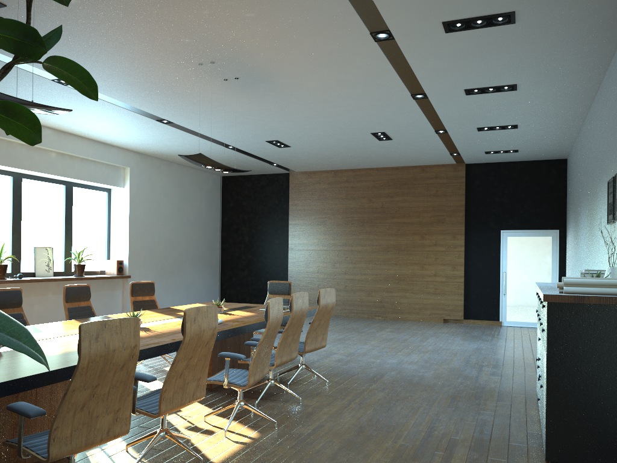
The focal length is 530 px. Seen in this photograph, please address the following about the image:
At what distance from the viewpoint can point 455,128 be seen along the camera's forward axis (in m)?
9.06

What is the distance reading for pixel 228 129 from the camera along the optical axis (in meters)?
9.41

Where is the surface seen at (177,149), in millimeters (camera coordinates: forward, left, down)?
(11164, 2741, -2236)

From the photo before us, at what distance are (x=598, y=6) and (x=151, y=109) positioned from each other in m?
6.05

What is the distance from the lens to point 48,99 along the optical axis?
7730mm

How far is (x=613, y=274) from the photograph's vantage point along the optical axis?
4.52 m

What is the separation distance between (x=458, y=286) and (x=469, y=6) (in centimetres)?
842

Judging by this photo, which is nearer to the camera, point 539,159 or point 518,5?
point 518,5

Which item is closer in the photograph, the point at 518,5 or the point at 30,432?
the point at 30,432

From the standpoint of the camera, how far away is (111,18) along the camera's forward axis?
505cm

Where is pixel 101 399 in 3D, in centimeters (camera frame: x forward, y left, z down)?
(299, 116, 80)

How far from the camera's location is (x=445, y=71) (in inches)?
250

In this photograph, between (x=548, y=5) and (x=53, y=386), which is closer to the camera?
(x=53, y=386)

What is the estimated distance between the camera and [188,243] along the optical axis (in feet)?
44.1

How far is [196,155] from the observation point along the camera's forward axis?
5.88m

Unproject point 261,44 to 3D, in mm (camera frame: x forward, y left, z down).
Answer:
(5616, 498, -2228)

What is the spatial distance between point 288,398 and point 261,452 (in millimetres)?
1579

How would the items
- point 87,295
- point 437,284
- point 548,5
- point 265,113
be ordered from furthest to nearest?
1. point 437,284
2. point 265,113
3. point 87,295
4. point 548,5

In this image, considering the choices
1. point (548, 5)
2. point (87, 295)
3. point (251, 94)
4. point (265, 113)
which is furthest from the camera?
point (265, 113)

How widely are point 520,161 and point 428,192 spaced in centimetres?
211

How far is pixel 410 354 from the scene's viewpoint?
8252 mm

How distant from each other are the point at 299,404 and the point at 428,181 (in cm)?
846

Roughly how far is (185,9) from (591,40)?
4026 mm
